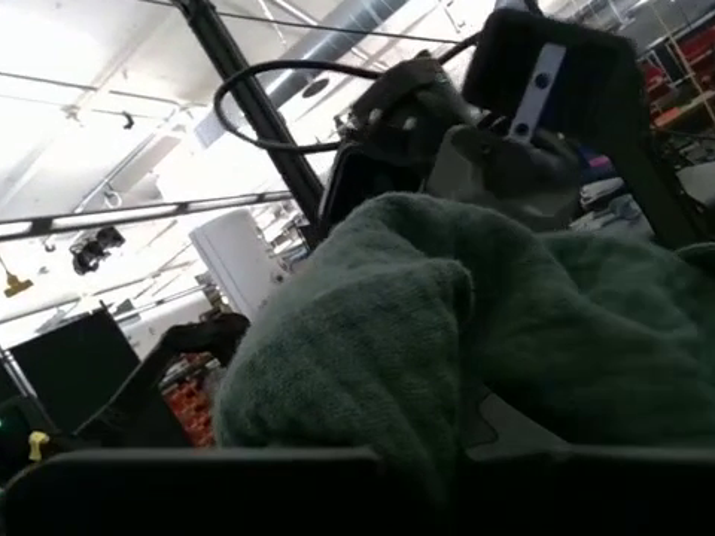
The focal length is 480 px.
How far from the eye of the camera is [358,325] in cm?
7.2

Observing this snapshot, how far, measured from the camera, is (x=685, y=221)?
1.702 feet

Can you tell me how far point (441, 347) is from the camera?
72 mm

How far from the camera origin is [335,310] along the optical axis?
7.4 cm

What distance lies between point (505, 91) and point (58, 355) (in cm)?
255.3

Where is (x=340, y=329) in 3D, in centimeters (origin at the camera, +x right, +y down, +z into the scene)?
(-0.3, 0.9, 7.2)

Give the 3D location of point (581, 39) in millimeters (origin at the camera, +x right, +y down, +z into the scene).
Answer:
(101, -103, 219)

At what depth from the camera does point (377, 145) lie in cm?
26.8

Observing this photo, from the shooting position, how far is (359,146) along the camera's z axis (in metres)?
0.270

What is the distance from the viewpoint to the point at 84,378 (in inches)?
87.35

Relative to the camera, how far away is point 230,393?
0.241 feet

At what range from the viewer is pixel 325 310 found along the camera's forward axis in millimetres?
74

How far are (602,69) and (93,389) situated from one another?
2.481m

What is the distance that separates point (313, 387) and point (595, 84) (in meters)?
0.214

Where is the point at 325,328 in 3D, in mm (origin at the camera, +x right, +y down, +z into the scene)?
(-5, 9, 72)

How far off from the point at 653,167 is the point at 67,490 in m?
0.602
